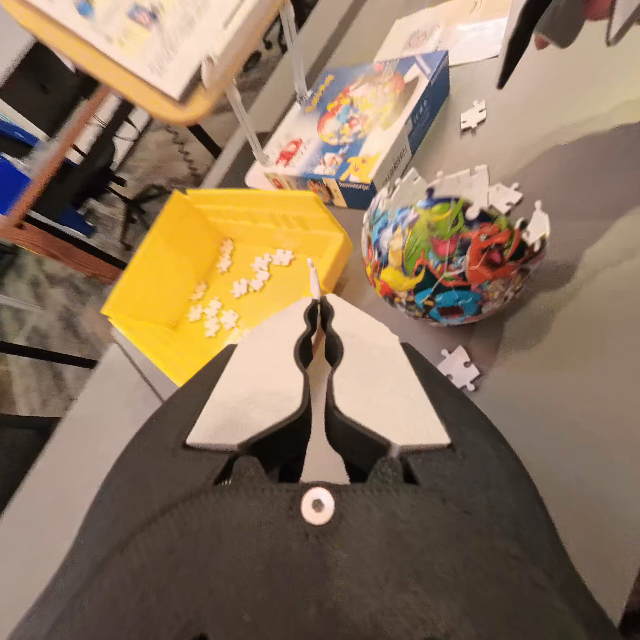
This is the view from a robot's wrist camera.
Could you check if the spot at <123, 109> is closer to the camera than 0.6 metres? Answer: nope
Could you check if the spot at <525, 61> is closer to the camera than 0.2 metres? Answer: nope
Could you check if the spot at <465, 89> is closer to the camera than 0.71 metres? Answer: yep
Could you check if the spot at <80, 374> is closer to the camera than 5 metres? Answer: yep
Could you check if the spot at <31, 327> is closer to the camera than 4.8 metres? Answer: yep
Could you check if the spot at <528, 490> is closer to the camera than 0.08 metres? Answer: yep
